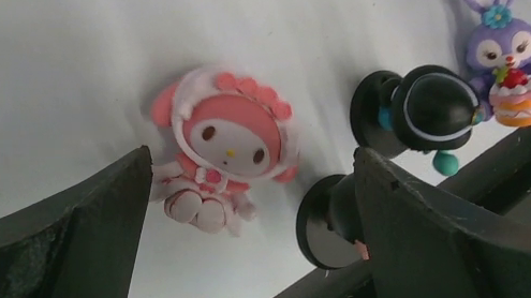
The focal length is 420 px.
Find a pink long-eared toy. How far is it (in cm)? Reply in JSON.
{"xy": [232, 123], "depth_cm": 15.0}
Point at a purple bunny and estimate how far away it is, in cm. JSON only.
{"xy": [503, 41], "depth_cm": 22.5}
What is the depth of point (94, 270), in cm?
9.7
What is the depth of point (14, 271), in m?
0.065
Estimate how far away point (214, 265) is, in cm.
18.1
